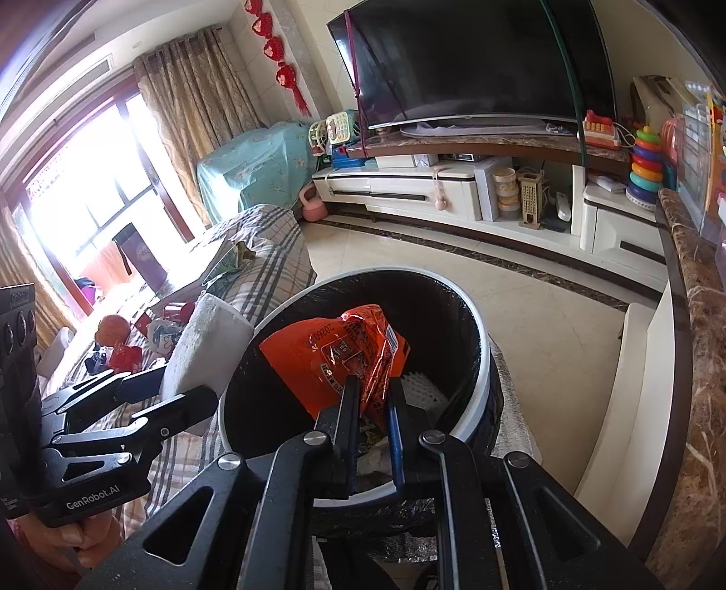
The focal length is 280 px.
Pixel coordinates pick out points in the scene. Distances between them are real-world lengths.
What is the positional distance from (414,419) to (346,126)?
1.634 meters

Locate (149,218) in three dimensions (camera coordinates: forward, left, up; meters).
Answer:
(2.569, 2.761, 1.175)

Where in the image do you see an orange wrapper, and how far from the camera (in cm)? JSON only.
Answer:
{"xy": [336, 350], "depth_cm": 12.6}

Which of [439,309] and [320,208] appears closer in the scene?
[439,309]

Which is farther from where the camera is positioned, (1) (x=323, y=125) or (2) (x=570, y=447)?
(1) (x=323, y=125)

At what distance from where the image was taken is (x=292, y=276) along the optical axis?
421 millimetres

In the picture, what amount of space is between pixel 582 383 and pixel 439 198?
862mm

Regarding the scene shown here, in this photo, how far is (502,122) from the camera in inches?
31.83

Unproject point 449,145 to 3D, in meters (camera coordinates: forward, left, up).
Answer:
(0.880, -0.301, 0.621)

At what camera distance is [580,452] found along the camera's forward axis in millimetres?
430

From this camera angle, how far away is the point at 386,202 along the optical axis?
4.359 feet

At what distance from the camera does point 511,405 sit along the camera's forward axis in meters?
0.402

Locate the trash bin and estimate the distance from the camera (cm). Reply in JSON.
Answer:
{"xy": [479, 359], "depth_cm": 14.9}

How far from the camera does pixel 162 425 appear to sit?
0.100 meters

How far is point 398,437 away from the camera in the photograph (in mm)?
81

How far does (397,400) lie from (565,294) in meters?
0.908

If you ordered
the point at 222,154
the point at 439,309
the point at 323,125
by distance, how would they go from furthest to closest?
the point at 222,154 > the point at 323,125 > the point at 439,309

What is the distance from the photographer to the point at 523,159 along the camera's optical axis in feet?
2.877

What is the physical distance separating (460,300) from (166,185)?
9.331 ft
